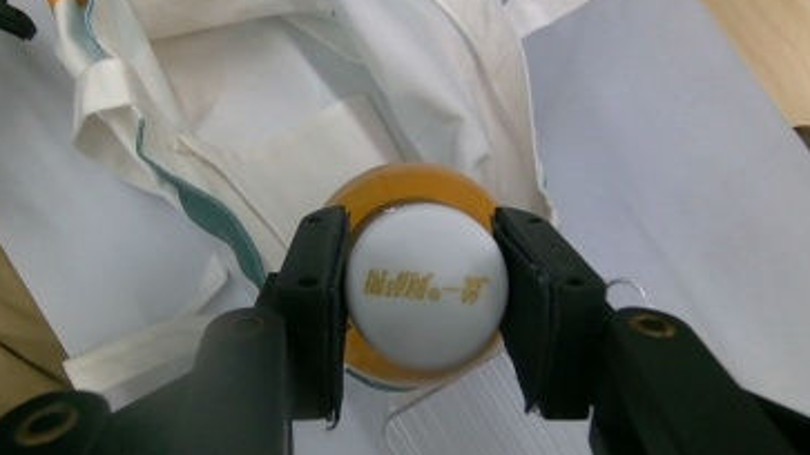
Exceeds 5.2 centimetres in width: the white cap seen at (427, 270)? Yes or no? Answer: no
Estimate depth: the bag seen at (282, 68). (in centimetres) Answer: Maybe 33.2 centimetres.
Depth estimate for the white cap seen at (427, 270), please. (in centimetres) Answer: Approximately 8.7 centimetres.
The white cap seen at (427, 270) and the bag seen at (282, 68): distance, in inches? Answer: They're about 11.0 inches apart.
